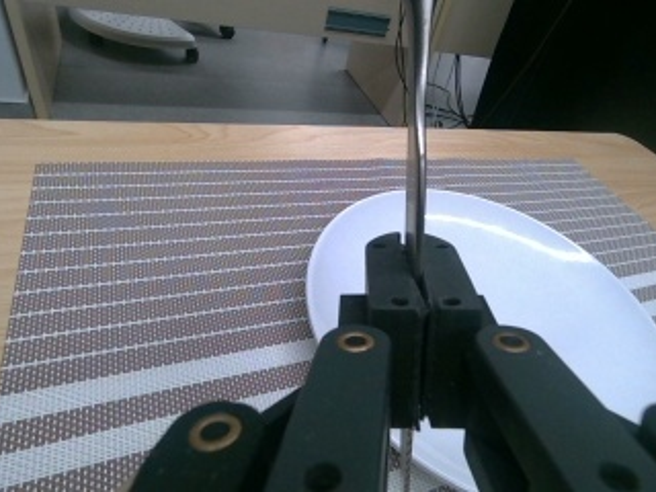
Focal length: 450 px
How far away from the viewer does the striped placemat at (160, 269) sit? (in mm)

It's about 228 millimetres away.

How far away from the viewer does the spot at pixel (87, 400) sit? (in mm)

It's about 174 millimetres away.

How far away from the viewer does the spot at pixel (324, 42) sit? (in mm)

It's about 2299 millimetres away.

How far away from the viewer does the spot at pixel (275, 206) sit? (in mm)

It's about 282 millimetres away.

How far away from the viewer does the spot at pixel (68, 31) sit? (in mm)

It's about 1755 millimetres away.

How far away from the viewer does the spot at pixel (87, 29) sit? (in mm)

It's about 1795 millimetres away.

